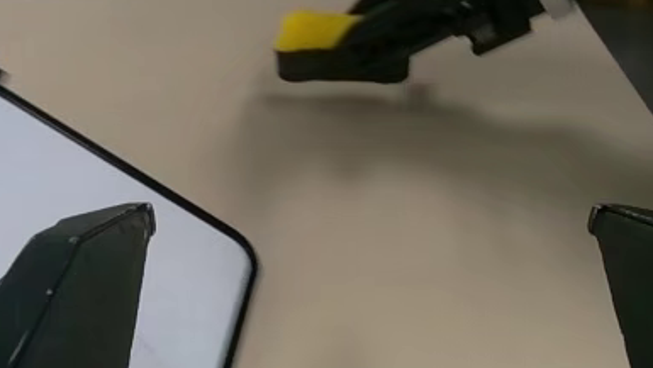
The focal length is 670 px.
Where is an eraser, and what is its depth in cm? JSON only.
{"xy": [312, 34], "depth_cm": 33.3}
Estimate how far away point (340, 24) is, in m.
0.331
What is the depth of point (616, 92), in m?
0.374
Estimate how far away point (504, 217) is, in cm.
29.4
